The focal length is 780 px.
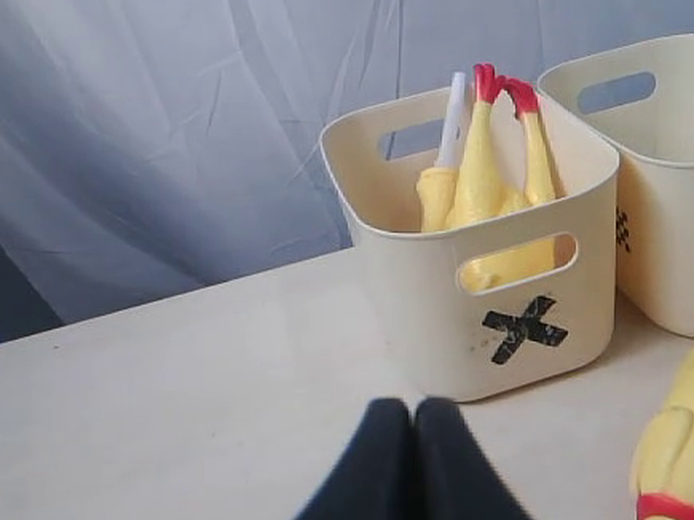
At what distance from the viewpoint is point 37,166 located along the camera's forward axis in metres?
0.93

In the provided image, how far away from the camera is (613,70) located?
0.68 m

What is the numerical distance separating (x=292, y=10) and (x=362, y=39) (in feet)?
0.25

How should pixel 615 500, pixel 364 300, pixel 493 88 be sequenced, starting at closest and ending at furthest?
pixel 615 500, pixel 493 88, pixel 364 300

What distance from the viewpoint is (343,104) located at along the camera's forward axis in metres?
0.85

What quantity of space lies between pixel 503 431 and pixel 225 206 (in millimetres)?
505

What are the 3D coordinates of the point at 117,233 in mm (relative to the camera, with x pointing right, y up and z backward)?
(-285, 33, -1008)

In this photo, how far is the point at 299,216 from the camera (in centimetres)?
92.5

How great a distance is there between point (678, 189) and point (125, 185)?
64.5 cm

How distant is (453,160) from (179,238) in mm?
455

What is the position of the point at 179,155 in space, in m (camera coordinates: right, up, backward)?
(-0.183, 0.115, -0.878)

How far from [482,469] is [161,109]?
80.2cm

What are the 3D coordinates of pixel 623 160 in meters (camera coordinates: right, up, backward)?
(0.182, 0.066, -0.506)

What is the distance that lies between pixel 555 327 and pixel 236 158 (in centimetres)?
47.7

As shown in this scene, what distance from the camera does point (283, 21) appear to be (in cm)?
79.4

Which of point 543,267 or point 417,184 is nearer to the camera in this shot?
point 543,267

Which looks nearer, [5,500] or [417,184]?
[5,500]

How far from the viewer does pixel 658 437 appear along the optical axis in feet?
1.29

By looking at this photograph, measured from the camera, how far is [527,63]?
0.85 meters

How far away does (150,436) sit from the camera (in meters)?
0.58

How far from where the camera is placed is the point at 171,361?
0.66 m

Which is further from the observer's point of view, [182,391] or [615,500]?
[182,391]

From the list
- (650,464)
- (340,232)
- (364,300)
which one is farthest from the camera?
(340,232)
